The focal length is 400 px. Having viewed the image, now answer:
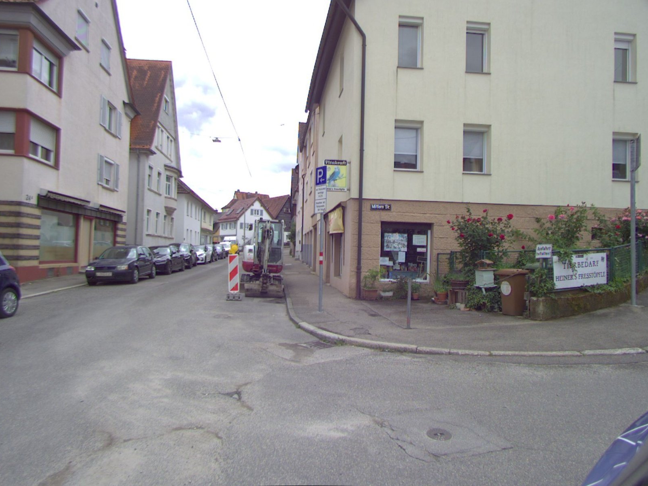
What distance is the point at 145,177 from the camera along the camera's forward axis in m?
27.4

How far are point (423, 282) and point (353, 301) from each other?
95.3 inches

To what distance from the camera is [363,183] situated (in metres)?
11.7

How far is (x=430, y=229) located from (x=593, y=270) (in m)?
4.73

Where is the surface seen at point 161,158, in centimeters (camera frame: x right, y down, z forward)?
(-1274, -637, 3093)

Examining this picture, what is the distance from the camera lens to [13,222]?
45.2ft

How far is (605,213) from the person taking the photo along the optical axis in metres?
10.5

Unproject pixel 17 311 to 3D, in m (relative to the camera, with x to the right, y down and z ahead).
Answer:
(-6.82, 1.47, 8.69)

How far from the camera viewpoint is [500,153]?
41.7ft

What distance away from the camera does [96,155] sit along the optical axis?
64.5ft

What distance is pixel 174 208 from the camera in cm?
3900

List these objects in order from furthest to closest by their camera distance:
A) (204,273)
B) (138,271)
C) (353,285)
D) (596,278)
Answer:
(204,273) → (138,271) → (353,285) → (596,278)

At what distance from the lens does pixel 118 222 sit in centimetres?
2270

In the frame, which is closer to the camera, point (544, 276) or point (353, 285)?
point (544, 276)

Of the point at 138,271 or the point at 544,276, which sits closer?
the point at 544,276

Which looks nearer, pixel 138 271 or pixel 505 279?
pixel 505 279

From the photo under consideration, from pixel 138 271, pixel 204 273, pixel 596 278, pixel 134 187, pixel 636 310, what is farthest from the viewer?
pixel 134 187

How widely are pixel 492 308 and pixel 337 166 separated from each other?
5.63 m

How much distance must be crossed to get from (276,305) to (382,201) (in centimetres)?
428

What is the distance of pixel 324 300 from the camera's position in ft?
36.0

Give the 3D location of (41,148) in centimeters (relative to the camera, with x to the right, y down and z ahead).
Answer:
(-1140, -368, 1571)

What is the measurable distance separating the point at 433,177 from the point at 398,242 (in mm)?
2127

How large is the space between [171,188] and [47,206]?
18201 millimetres
